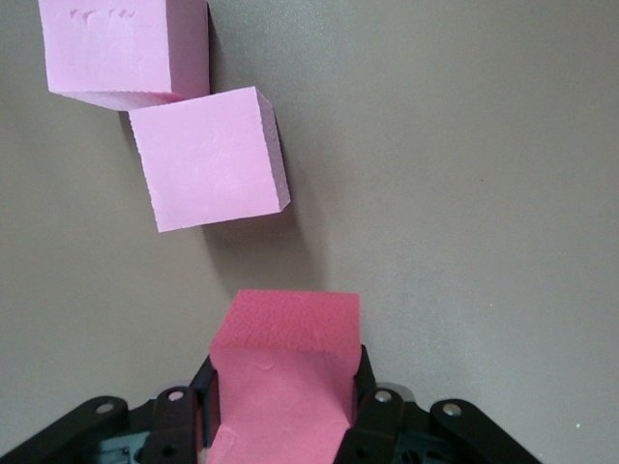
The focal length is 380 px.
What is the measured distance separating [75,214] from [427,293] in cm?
24.1

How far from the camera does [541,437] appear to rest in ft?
0.87

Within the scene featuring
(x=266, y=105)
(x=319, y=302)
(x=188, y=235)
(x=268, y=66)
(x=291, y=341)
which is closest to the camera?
(x=291, y=341)

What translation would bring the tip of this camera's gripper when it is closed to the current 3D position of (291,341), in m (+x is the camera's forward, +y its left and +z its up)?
(-0.026, -0.003, 0.023)

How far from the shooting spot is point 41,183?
0.25m

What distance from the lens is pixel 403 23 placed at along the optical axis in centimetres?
21.9

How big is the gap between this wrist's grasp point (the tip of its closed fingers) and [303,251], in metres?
0.10

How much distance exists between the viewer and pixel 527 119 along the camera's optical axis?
22.6cm

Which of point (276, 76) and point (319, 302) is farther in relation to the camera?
point (276, 76)

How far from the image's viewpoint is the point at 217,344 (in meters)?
0.14

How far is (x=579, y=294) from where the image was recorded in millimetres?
244

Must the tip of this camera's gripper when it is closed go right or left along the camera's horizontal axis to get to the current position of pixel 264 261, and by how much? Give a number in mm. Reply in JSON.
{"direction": "left", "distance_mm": 21}

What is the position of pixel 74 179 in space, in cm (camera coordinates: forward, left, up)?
(24.4, 15.6, 3.7)

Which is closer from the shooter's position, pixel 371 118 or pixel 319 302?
pixel 319 302

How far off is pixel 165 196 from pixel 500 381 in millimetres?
247

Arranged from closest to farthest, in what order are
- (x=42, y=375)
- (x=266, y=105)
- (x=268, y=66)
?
(x=266, y=105) < (x=268, y=66) < (x=42, y=375)

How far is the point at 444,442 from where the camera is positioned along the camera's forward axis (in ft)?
0.34

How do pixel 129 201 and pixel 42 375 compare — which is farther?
pixel 42 375

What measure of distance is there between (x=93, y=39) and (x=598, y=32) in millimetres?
271

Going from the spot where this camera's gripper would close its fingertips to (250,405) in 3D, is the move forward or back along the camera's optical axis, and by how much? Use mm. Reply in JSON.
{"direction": "back", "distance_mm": 29}

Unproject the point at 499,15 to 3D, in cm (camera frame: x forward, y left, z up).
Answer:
(21.6, -10.9, 12.8)

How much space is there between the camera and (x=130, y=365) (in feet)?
0.88

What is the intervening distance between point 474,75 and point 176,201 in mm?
186

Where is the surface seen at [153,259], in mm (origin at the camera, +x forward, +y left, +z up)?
(252, 107, -16)

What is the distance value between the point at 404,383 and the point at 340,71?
21.1 centimetres

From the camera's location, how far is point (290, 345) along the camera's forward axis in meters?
0.14

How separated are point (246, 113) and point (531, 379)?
25.3 cm
